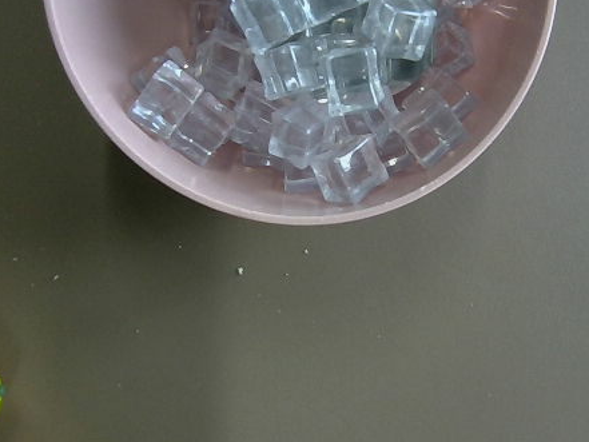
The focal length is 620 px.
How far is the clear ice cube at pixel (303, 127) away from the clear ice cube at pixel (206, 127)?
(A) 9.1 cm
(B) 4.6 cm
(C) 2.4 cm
(B) 4.6 cm
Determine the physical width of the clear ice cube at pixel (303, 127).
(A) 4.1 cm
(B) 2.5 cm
(B) 2.5 cm
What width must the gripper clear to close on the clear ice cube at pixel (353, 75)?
2.1 cm
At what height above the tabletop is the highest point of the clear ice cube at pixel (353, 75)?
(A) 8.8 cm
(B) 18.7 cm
(A) 8.8 cm
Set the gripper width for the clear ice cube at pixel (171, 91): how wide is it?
2.1 cm
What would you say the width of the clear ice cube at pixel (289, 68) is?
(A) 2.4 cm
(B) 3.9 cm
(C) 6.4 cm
(A) 2.4 cm
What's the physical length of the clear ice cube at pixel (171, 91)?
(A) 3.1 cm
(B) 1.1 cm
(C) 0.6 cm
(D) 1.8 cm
(A) 3.1 cm
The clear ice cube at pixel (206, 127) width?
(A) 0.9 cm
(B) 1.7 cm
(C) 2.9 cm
(C) 2.9 cm
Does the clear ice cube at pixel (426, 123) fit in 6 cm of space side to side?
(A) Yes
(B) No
(A) Yes
